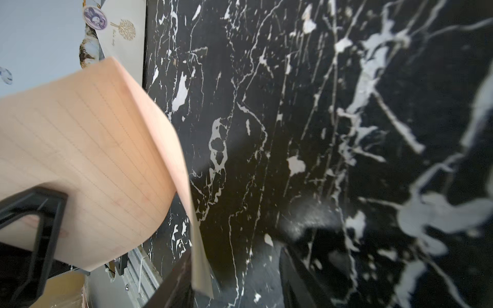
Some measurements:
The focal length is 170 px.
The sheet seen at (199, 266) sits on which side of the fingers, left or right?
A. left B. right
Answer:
A
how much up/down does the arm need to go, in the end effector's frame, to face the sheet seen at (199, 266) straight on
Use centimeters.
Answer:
0.6 centimeters down
